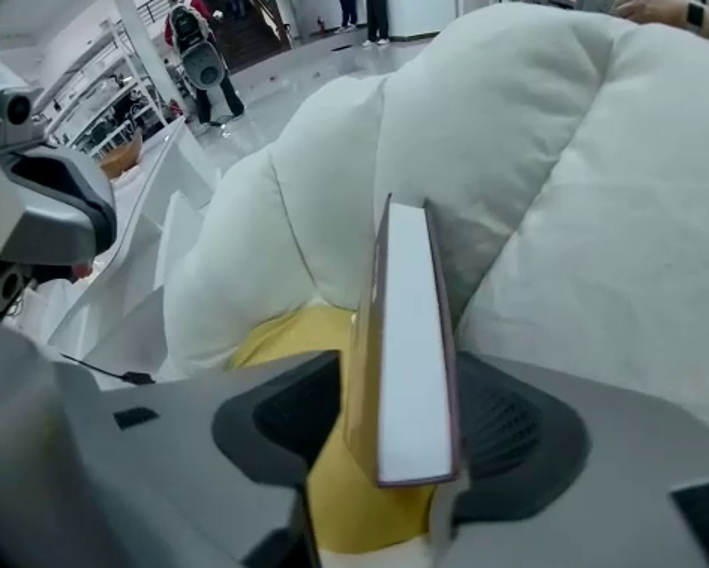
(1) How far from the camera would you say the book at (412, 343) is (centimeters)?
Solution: 9.2 centimeters
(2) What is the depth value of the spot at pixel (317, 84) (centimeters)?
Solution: 179.5 centimeters
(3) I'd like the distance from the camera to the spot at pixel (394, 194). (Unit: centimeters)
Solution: 17.4 centimeters
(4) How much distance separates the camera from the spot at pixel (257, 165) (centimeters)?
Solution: 33.2 centimeters
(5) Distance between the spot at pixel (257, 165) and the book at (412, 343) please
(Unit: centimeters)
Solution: 37.1 centimeters
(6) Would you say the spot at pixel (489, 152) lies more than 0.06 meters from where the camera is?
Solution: yes
